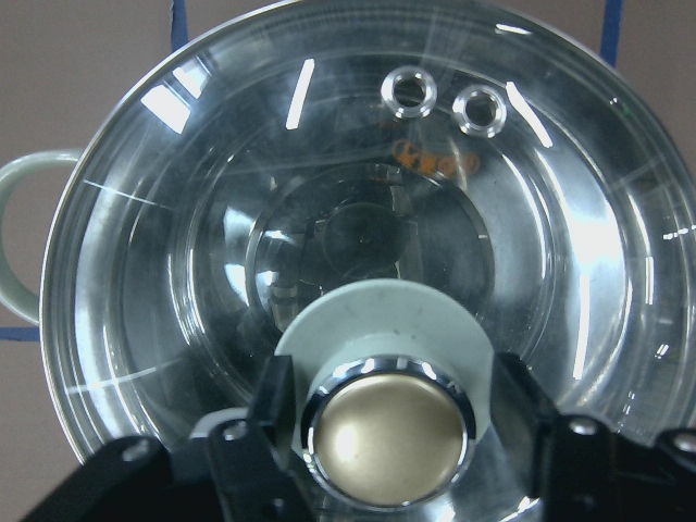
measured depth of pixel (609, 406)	0.20 metres
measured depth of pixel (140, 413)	0.21 metres
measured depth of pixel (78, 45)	0.29 metres
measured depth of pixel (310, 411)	0.14 metres
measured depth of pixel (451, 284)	0.28 metres
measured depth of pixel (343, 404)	0.13 metres
